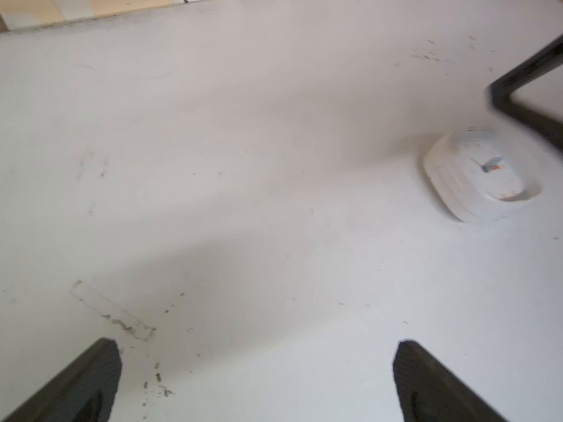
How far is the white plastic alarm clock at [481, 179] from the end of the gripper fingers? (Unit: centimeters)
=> It's 29.2 centimeters.
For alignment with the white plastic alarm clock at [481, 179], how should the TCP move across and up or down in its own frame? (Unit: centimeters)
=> Move the gripper 21.9 centimeters to the right and 2.6 centimeters down.
